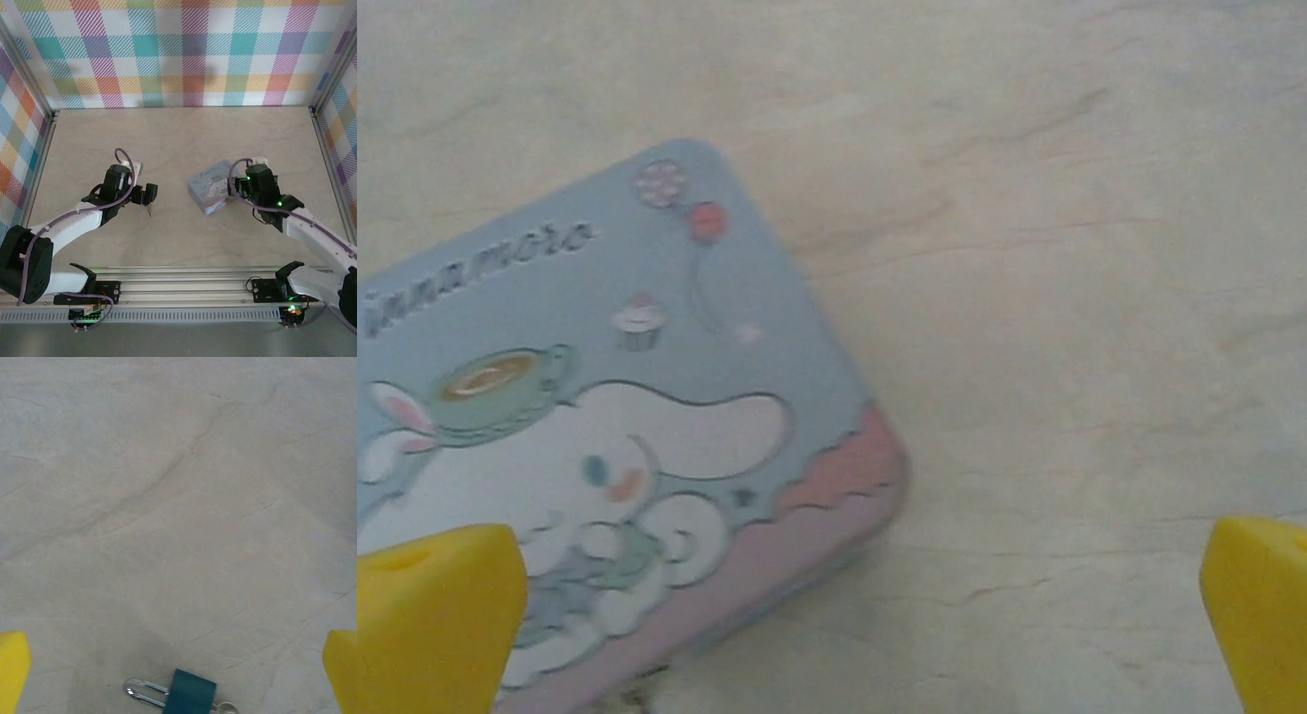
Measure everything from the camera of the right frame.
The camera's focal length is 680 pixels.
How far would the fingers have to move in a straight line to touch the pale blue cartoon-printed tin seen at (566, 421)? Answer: 10 centimeters
